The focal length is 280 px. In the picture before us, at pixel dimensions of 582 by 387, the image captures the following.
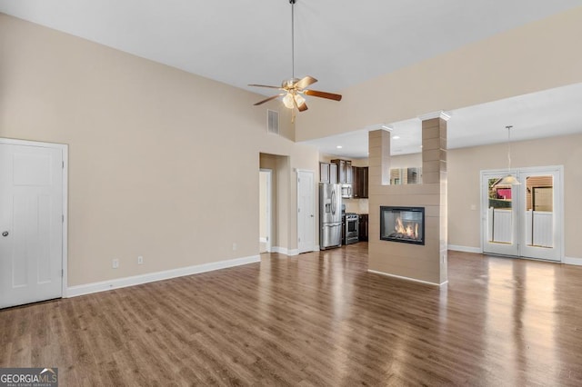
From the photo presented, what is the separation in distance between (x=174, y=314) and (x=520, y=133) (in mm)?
7607

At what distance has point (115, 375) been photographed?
89.9 inches

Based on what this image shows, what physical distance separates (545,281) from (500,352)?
11.5ft

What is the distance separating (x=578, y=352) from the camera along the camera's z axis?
263 centimetres

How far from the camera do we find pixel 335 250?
25.7ft

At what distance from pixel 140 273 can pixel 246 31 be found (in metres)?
4.24

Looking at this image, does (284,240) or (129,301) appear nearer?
(129,301)

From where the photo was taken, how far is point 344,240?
28.4 ft

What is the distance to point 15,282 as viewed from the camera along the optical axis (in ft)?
12.2

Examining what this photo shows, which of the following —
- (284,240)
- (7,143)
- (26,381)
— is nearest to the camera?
(26,381)

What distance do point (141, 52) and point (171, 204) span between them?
263 centimetres

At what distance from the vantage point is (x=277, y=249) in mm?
7500

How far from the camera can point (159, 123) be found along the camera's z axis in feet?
16.5

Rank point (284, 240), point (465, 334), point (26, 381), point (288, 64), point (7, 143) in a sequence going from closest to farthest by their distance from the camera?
point (26, 381), point (465, 334), point (7, 143), point (288, 64), point (284, 240)

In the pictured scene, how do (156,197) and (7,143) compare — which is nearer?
(7,143)

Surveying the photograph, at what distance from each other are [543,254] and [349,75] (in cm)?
635

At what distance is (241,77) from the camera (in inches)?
216

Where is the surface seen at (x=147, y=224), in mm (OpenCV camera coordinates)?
(-2503, 548, 4863)

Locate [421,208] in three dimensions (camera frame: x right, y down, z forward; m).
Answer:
(2.30, 0.26, 4.90)

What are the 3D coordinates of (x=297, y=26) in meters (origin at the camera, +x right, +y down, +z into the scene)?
(0.09, -2.28, 3.80)

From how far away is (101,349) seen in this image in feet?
8.81

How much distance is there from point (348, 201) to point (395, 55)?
19.9 ft

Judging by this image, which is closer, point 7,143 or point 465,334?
point 465,334
